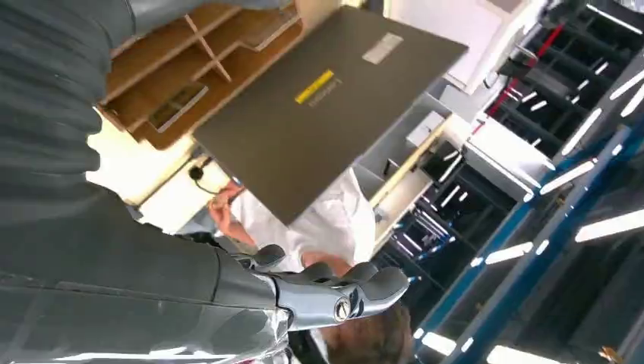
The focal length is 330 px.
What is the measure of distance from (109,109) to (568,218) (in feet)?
15.117

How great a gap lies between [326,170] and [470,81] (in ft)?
1.543

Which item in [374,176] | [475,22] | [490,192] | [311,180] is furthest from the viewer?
[490,192]

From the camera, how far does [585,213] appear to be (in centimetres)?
377.4

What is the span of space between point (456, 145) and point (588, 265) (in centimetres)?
175.5

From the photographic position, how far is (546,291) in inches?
135.69

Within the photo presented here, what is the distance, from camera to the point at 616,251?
2985 mm

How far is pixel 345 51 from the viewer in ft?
1.681

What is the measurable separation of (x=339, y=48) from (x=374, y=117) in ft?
0.524

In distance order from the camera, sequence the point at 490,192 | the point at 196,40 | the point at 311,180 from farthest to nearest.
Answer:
the point at 490,192, the point at 311,180, the point at 196,40

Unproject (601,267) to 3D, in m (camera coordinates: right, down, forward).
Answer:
(2.587, 0.769, 3.019)

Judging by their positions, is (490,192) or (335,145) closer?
(335,145)

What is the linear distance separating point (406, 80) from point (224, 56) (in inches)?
10.03

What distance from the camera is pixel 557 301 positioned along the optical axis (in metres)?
3.223

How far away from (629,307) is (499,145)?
147.20 inches

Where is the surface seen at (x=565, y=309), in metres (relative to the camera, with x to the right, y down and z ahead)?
(2.295, 1.178, 3.071)

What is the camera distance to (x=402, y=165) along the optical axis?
2.770m

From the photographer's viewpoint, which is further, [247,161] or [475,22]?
[475,22]

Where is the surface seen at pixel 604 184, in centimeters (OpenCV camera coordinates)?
(331.2, 0.0, 382.3)

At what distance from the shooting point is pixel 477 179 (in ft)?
20.571

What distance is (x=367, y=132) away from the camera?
1.389ft

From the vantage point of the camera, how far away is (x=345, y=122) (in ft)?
1.444

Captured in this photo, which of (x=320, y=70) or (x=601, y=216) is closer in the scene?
(x=320, y=70)
